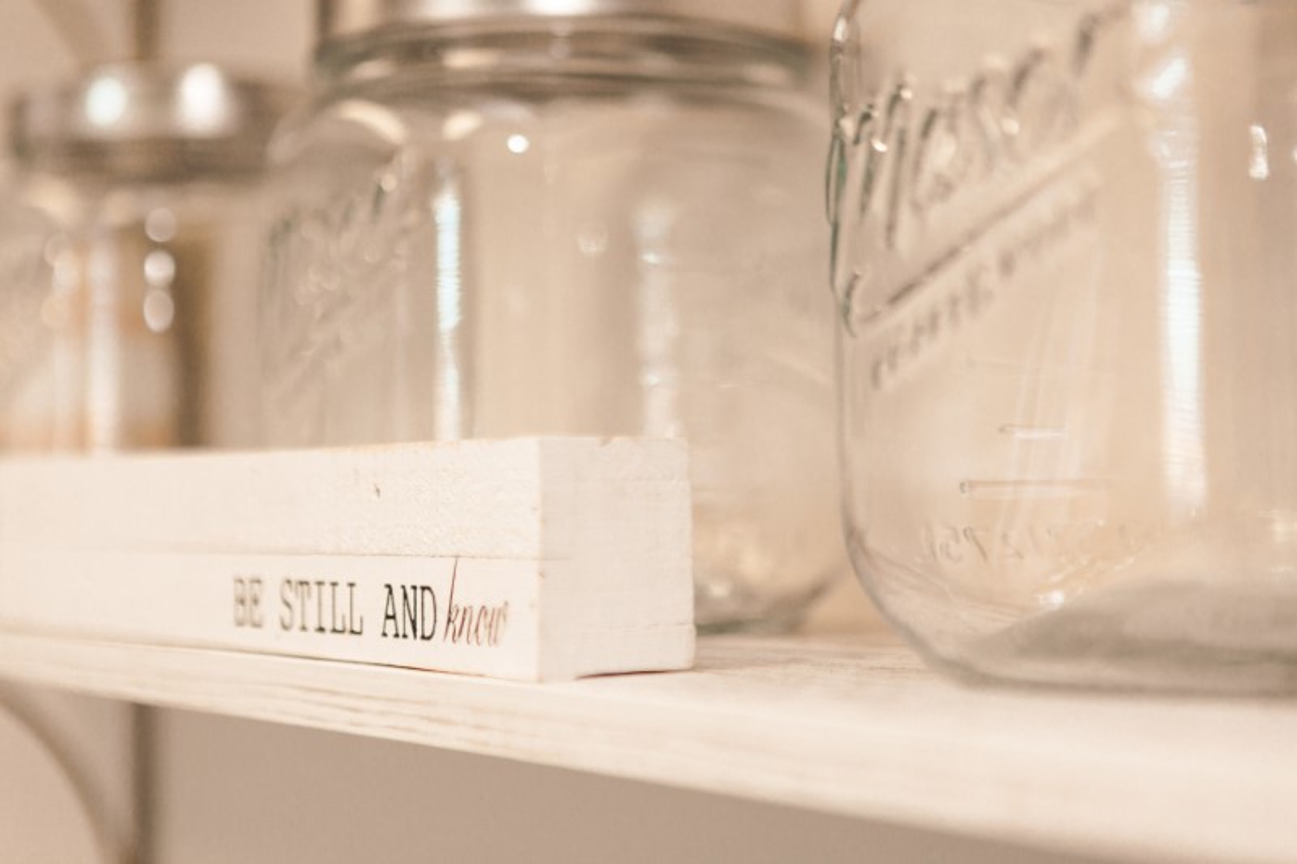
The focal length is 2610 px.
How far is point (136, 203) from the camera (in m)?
0.84
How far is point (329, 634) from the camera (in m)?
0.57
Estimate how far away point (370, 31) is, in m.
0.65
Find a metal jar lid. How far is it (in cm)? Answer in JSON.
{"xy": [146, 122], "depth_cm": 80.7}
